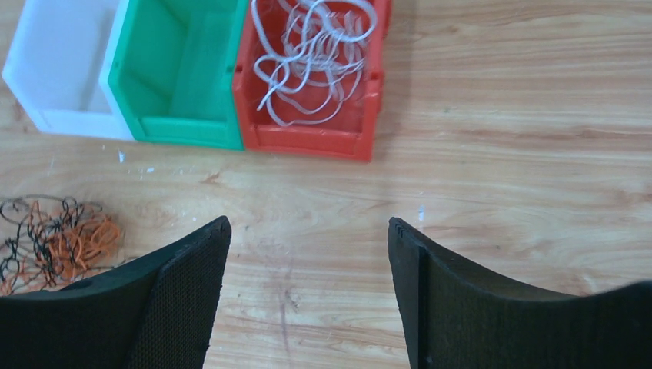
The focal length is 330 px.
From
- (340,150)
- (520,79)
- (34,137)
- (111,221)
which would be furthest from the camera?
(34,137)

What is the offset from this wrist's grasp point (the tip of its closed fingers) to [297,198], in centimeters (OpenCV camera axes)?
(-1.9, -0.3, 18.1)

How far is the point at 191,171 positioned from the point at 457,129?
0.903 feet

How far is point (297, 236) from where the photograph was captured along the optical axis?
0.323m

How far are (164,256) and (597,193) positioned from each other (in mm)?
344

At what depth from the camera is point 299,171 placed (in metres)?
0.335

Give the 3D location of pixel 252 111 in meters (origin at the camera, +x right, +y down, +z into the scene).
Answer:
(-0.062, -0.062, 0.293)

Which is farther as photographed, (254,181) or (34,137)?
(34,137)

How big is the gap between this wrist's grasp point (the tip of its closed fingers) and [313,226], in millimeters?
174

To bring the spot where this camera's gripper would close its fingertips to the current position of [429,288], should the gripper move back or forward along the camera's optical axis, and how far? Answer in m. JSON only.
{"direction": "back", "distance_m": 0.057}

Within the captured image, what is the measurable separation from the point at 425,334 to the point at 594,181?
289 millimetres

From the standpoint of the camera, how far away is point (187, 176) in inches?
13.96

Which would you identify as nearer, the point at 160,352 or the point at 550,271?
the point at 160,352

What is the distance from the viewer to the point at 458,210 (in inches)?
11.92

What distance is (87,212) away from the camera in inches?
14.40

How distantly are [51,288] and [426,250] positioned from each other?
39.8 cm

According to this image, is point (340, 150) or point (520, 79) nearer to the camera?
point (340, 150)

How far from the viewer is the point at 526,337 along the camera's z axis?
2.09 inches

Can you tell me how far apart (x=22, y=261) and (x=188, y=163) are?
217 mm

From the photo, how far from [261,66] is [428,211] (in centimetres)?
20.1

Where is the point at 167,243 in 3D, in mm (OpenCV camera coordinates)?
(-163, 64, 344)

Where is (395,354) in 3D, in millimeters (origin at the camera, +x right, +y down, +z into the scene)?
(64, 151, 289)

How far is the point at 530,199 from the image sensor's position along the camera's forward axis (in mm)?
294

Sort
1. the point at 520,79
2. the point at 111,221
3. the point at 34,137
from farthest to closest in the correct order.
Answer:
the point at 34,137 > the point at 111,221 > the point at 520,79

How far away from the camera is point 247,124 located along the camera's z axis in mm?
296

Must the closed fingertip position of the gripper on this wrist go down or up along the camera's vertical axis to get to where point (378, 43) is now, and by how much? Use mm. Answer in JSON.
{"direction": "up", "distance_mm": 130}

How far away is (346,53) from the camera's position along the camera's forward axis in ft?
1.080
